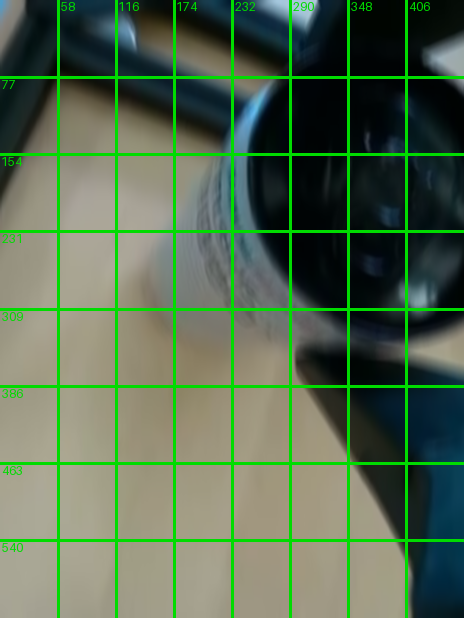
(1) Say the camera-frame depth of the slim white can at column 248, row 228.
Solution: 0.081 m
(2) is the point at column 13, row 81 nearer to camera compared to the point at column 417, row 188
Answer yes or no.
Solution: no
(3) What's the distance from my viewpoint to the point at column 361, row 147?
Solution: 0.085 m
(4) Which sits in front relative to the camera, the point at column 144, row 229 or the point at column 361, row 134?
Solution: the point at column 361, row 134
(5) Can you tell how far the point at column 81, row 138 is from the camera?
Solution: 0.217 m
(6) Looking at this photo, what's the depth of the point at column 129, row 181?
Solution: 0.222 m
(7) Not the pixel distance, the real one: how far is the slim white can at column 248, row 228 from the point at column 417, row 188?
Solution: 0.034 m
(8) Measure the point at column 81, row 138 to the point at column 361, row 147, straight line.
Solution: 0.170 m
